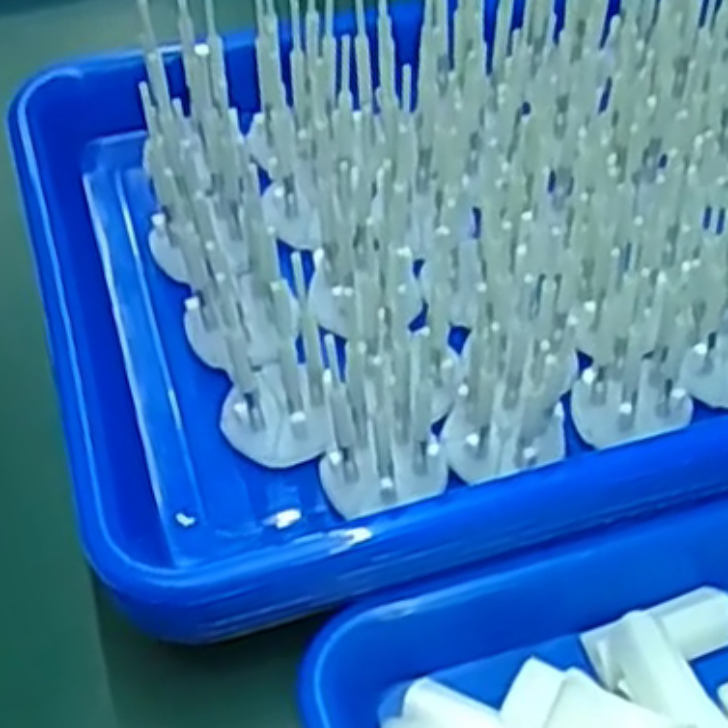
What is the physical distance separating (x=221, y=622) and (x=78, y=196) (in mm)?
228

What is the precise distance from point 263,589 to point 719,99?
258mm

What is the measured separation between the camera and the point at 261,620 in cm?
35.1

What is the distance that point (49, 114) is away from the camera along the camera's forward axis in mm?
493

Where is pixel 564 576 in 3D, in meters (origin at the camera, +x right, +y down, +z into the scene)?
(0.062, 0.066, 0.364)

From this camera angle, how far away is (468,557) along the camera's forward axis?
359mm

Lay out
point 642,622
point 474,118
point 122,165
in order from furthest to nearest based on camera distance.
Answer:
point 122,165
point 474,118
point 642,622

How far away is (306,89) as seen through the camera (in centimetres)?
46.7

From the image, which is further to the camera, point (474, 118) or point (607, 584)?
point (474, 118)

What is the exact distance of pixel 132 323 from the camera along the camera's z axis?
1.442 feet

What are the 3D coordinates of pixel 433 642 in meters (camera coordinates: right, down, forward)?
(0.021, 0.084, 0.358)

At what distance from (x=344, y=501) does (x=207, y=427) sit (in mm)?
57

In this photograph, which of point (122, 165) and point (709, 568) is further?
point (122, 165)

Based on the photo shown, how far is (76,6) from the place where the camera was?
0.62m

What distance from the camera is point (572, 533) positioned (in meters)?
0.36

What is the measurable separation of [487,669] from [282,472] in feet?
0.29

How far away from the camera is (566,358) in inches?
15.99

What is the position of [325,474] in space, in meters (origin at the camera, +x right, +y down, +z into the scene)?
(-0.012, 0.035, 0.379)

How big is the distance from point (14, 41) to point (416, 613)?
39.2 cm

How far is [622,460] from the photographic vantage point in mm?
356

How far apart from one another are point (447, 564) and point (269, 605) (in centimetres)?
5.5

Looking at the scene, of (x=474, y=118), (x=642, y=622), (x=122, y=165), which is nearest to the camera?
(x=642, y=622)
